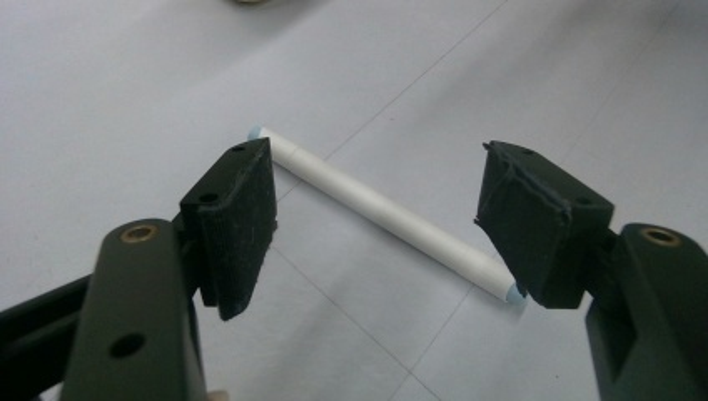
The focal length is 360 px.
The spot at pixel (x=45, y=45) is at a depth of 23.5 cm.
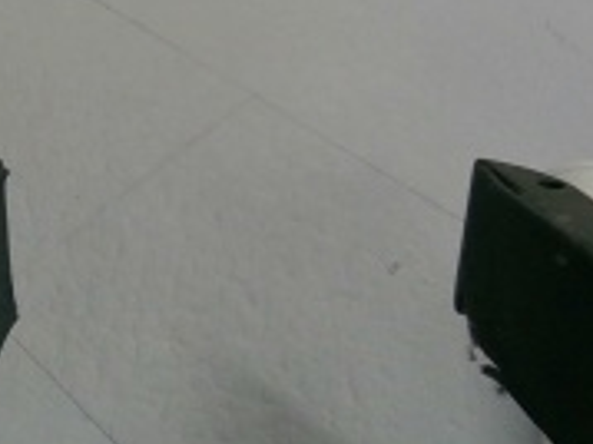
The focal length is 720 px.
The spot at pixel (x=313, y=197) is at a depth of 17.8 cm.
